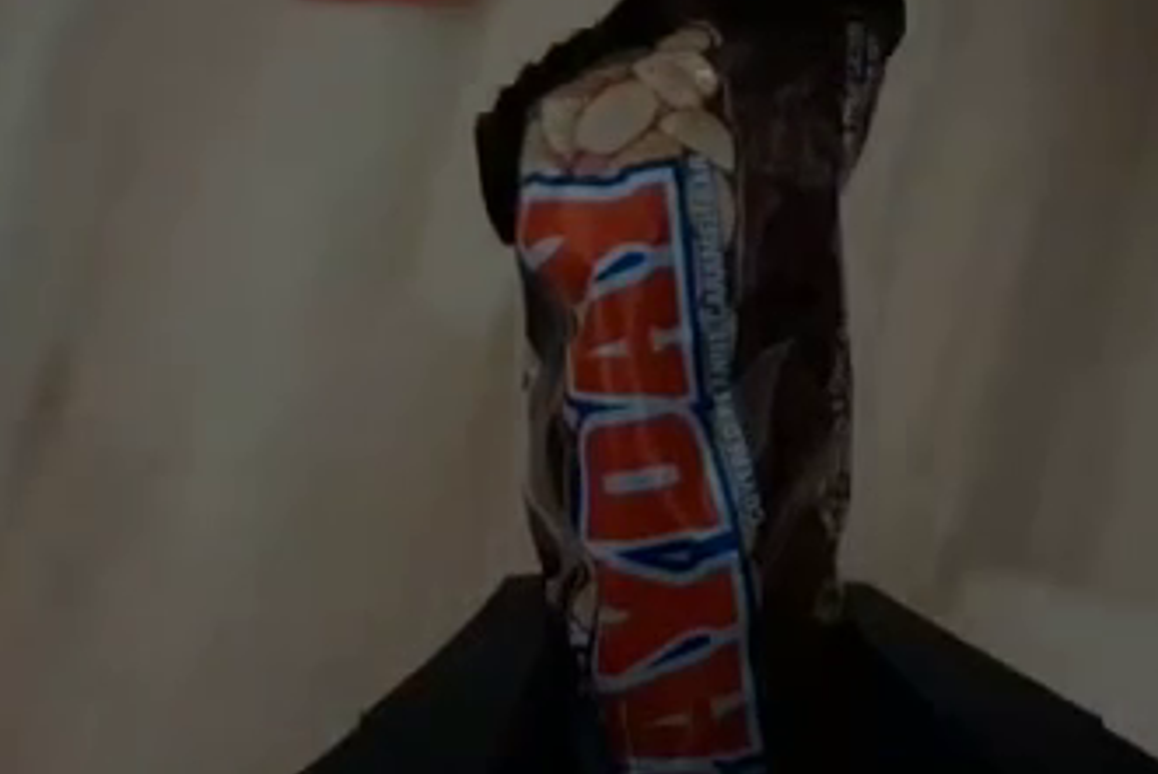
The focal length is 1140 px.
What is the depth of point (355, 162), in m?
0.229
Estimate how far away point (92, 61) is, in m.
0.240
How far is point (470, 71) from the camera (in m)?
0.228
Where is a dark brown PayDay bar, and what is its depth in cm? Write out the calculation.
Position in the image: (673, 138)
Opposite edges: (525, 385), (849, 421)
Apparent span = √((849 − 525)² + (421 − 385)²) = 326 px
True span ≈ 2.5 cm
Depth = focal length × true span ÷ apparent span = 1140 × 2.5 ÷ 326 = 8.7 cm
